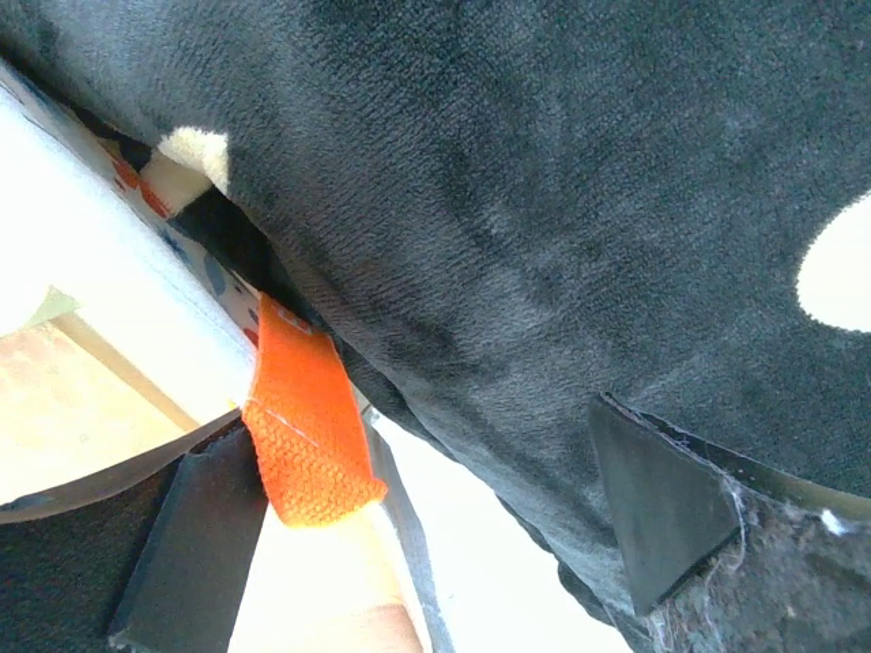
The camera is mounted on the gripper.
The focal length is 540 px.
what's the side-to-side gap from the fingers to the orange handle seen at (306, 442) Close to 3.1 cm to the left.
